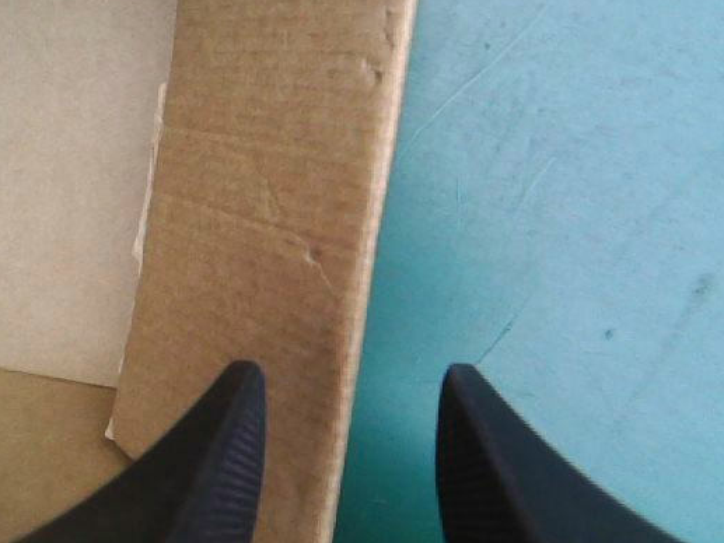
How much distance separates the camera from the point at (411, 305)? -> 10.4 in
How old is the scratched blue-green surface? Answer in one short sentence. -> The photo can't tell me how old that surface is.
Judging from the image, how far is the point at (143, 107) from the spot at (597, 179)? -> 6.8 in
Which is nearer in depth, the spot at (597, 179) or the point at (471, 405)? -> The point at (471, 405)
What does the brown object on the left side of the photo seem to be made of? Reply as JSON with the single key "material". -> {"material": "cardboard"}
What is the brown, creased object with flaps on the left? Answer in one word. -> Box
